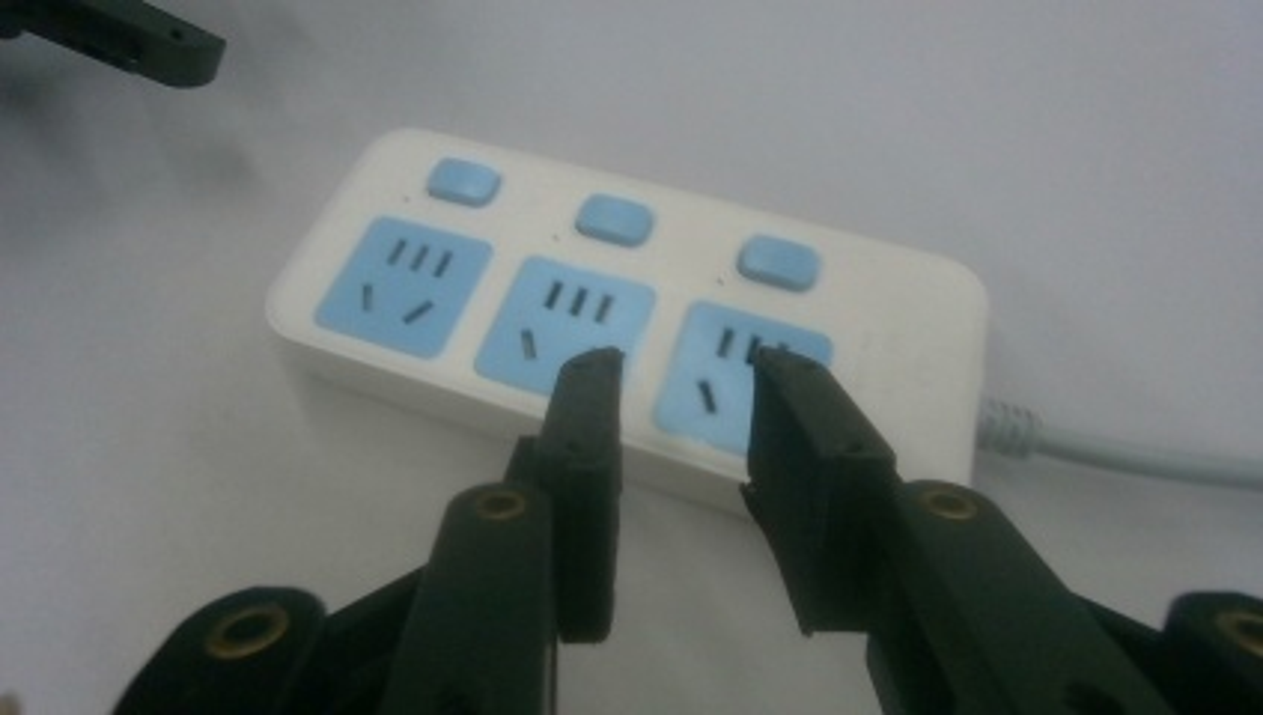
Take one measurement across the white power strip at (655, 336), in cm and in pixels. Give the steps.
Physical span ≈ 16.3 cm
Opposite edges: (301, 246), (973, 418)
Apparent span = √((973 − 301)² + (418 − 246)²) = 694 px
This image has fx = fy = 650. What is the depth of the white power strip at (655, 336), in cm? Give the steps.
Depth = focal length × physical span / apparent span = 650 × 16.3 / 694 = 15.3 cm
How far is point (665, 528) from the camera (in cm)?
15.8
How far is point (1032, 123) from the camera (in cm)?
21.3
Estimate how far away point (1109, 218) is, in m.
0.196
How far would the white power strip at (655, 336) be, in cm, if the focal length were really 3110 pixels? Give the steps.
Depth = focal length × physical span / apparent span = 3110 × 16.3 / 694 = 73.0 cm
